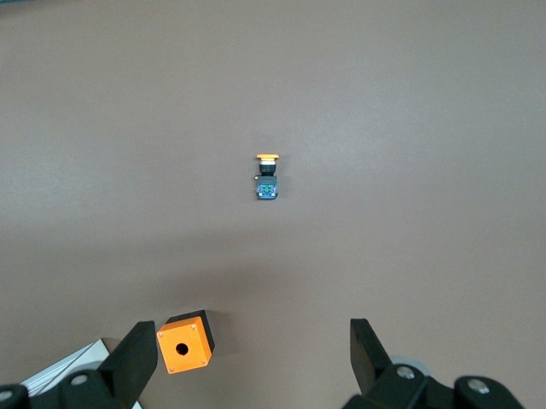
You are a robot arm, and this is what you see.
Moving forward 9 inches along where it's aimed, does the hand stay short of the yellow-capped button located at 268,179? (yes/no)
Yes.

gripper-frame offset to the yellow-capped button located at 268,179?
Right by 0.1 inches, up by 2.3 inches, forward by 16.3 inches.

